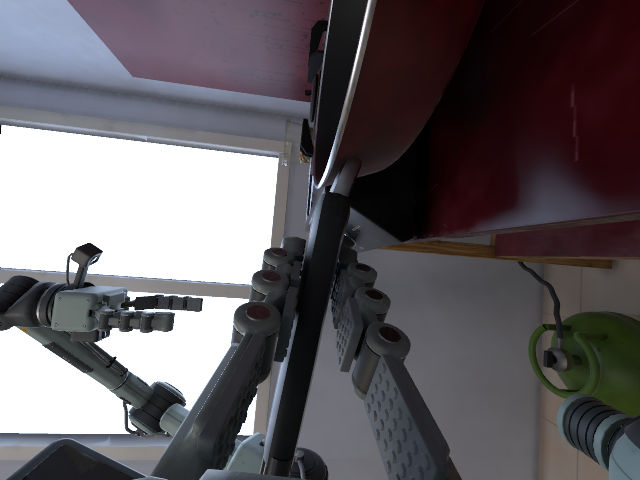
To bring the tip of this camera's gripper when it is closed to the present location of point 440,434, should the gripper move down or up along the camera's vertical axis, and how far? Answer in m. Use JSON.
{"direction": "down", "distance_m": 0.027}

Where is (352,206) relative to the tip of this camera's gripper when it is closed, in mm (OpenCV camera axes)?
(37, -54, 154)

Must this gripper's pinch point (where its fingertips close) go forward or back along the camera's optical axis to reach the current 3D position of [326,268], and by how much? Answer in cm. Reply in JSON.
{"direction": "back", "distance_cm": 2.1}

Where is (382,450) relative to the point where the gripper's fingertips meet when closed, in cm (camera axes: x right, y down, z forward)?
(1.9, 4.1, -7.0)

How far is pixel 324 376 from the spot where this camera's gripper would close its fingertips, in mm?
978

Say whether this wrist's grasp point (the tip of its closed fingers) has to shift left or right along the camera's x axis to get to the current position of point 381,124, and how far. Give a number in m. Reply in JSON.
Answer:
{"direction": "right", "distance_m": 0.029}

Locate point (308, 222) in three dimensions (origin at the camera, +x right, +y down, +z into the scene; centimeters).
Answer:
(-2.1, -3.2, 51.4)

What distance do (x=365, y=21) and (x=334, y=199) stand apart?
0.218ft

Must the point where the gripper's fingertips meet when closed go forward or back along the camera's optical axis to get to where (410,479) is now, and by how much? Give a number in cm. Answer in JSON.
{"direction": "back", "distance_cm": 8.4}

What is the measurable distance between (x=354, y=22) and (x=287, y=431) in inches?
12.78

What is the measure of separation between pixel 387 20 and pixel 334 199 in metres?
0.068

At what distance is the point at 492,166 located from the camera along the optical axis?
0.221 meters

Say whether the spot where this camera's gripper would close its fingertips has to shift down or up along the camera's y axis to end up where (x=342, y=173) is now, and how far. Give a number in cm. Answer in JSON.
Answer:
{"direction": "up", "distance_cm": 5.1}

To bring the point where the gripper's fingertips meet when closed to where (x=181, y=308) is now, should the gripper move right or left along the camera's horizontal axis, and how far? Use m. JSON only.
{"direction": "left", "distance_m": 0.237}

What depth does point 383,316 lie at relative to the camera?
0.370 ft

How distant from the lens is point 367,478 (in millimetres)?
1004

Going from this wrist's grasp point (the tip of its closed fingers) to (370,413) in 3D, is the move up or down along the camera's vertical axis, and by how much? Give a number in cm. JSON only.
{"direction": "down", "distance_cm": 3.6}

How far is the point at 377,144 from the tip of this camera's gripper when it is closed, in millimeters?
73

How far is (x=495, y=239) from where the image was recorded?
33.45 inches

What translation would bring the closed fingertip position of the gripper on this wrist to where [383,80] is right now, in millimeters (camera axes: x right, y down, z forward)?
(26, -79, -41)
